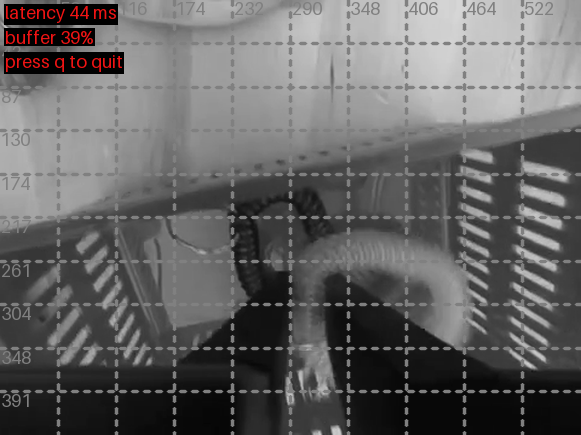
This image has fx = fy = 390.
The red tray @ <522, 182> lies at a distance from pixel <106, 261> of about 5.3 in.
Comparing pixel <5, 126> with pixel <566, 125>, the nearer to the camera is pixel <566, 125>.
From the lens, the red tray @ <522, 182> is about 4.7 in away.
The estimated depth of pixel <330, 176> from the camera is 3.2 in.
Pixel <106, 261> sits 5.1 in from the camera.
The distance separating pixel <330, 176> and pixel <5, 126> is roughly 4.2 in.
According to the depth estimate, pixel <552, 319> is 4.8 in from the camera.
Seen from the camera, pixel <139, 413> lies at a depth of 1.4 in.
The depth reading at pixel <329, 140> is 5.5 in.
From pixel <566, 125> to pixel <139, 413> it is 3.9 in.
